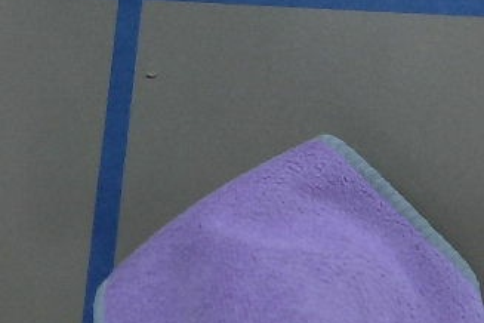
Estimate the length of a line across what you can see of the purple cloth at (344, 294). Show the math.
Physical span ≈ 14.2 cm
Opposite edges: (98, 294), (478, 294)
Apparent span = 478 − 98 = 380 px
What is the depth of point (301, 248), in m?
0.238
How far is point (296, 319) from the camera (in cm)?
20.9
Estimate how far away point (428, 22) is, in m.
0.287
